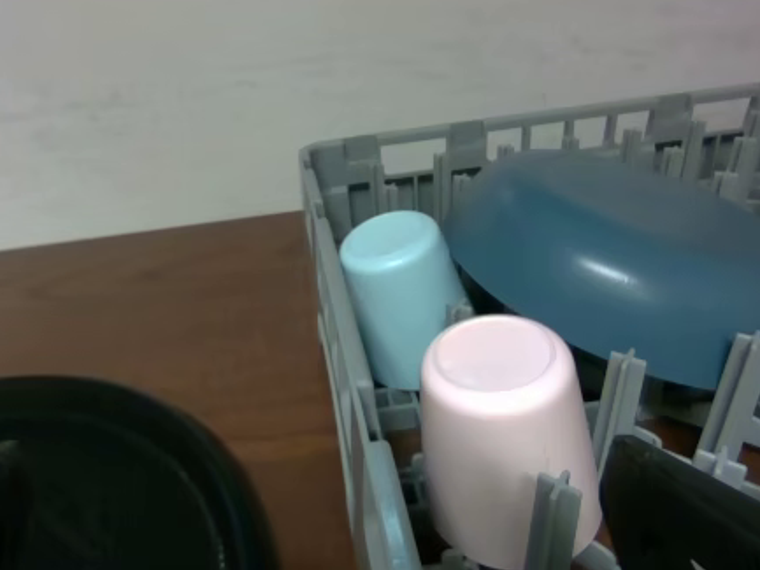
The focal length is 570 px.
**Question:** I need to line up with the light blue cup at pixel (401, 276). How far sideways? Measure in cm.
**Answer:** right 4.5

**Question:** Going 30 cm along the direction the fingers point: short of the light blue bowl at pixel (627, 258) still? (Y/N)
**Answer:** N

**Question:** In this image, how far are the gripper's fingertips from the pinkish-white cup at pixel (506, 432)? Measure in cm.
**Answer:** 12.5

**Question:** How far left/right must the TCP travel to sit in line with the light blue bowl at pixel (627, 258)? Measure in cm.
**Answer:** right 14.2

**Question:** What's the z-distance of the light blue cup at pixel (401, 276) from the camera? Measure in cm.
**Answer:** 29.6

